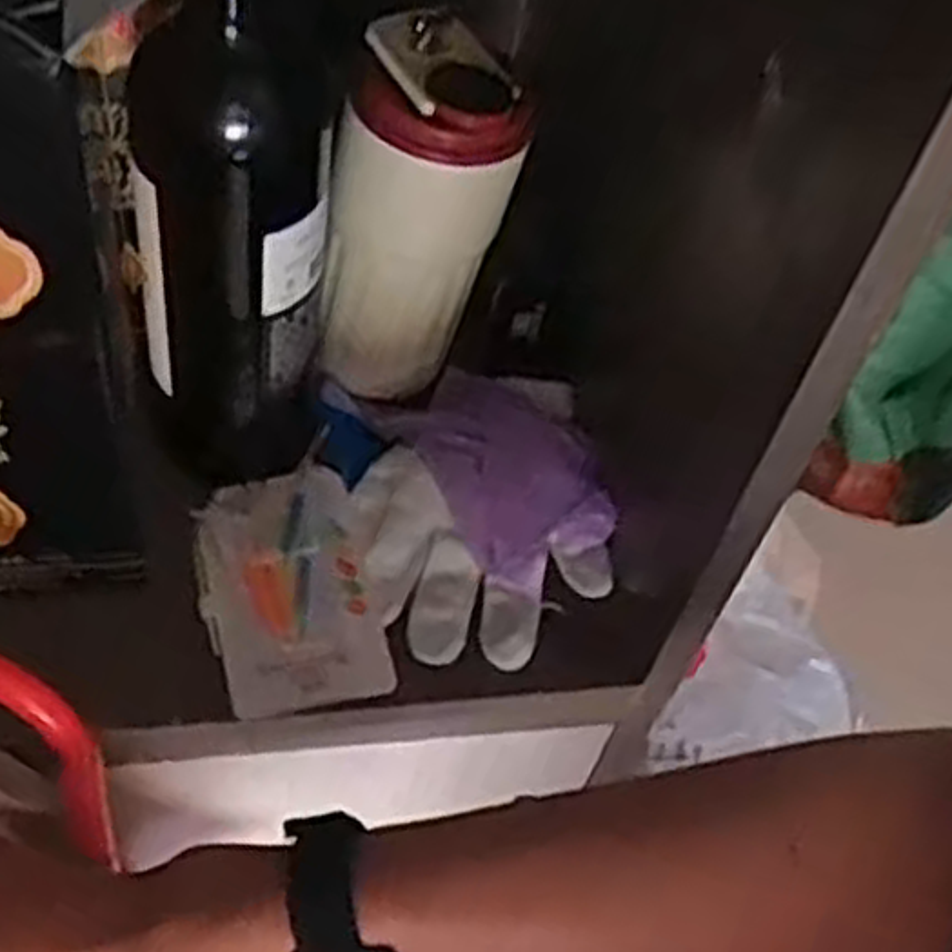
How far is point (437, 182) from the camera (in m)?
0.522
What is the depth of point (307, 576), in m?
0.549
